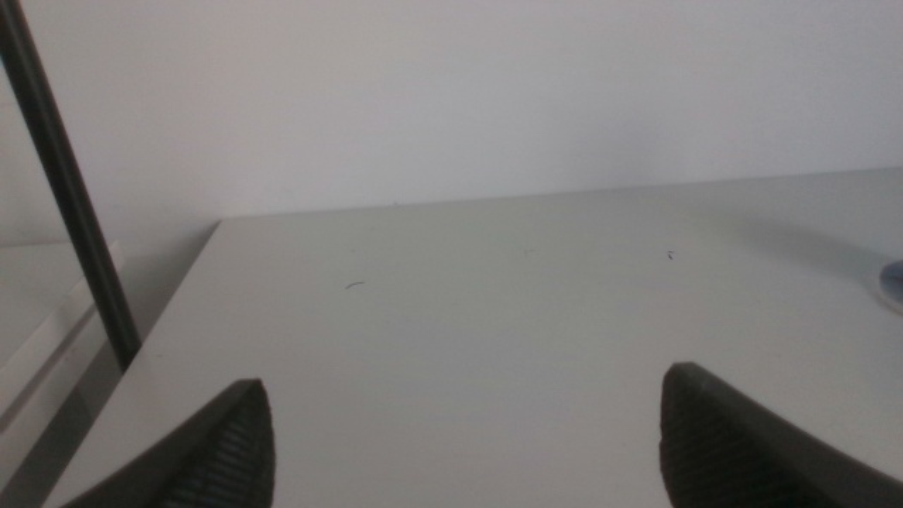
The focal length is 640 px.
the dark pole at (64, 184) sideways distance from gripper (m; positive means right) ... -0.247
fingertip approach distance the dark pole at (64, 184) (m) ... 0.296
